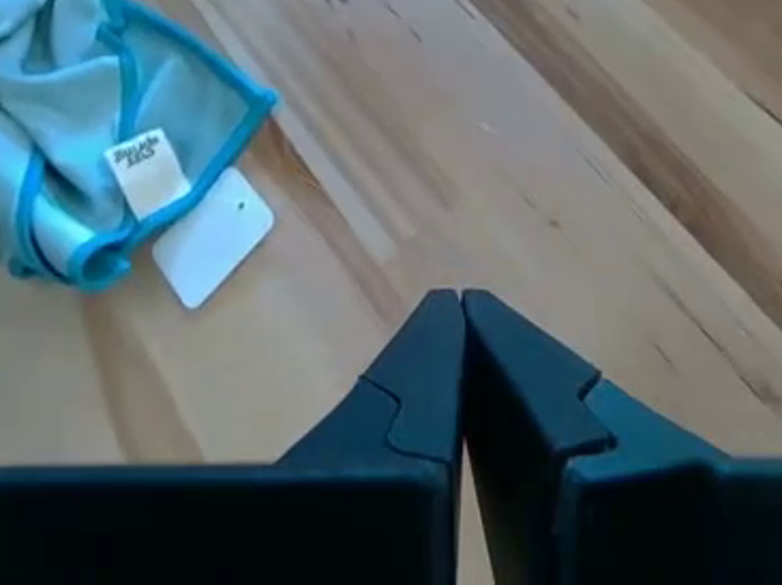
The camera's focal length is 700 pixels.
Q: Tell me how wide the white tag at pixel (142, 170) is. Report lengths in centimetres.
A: 2.5 centimetres.
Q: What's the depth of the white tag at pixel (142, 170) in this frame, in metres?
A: 0.276 metres.
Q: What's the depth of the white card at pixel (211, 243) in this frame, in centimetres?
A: 27.2 centimetres.
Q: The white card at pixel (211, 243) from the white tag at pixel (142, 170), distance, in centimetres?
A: 4.1 centimetres.
